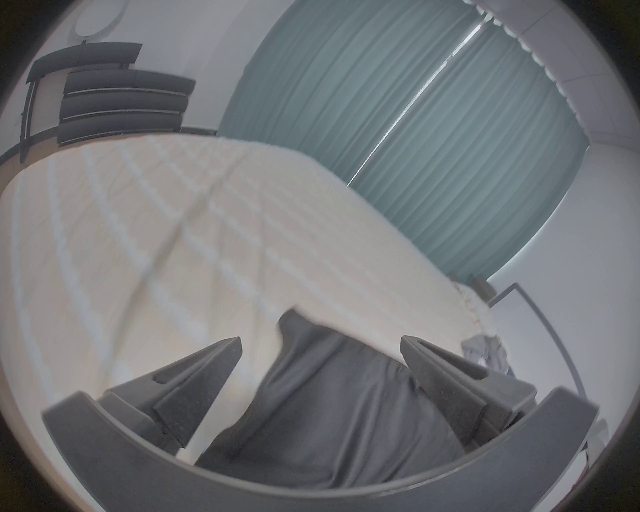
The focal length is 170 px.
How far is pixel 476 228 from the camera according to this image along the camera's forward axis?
123.7 cm

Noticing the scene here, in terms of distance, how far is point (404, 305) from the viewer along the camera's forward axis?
424mm

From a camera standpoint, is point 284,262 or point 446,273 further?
point 446,273

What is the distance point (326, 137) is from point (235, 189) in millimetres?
1375

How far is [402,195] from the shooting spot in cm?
135.2

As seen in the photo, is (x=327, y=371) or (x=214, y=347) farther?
(x=327, y=371)

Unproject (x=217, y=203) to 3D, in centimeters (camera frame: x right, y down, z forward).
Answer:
(-17.8, -9.2, 26.8)

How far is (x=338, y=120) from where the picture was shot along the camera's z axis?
124.1 cm

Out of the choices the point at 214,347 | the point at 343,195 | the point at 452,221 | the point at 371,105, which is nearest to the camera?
the point at 214,347

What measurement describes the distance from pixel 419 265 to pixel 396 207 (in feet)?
2.51

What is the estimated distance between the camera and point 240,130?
58.56 inches

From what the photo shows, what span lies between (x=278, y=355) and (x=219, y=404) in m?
0.08

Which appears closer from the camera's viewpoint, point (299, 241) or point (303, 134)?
point (299, 241)

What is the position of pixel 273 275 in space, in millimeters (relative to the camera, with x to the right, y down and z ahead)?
(-65, 28, 242)

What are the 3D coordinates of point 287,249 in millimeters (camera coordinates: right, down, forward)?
(-55, -11, 298)

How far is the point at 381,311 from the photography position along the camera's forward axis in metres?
0.34

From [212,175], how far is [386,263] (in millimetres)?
533

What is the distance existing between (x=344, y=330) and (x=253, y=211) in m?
0.27

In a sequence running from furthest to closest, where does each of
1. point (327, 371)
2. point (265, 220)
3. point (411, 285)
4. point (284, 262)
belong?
point (411, 285) > point (265, 220) > point (284, 262) > point (327, 371)

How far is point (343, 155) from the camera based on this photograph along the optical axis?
1.36m

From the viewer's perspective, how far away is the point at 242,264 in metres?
0.22

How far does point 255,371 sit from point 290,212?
33.0 cm

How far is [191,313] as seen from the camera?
0.14 metres
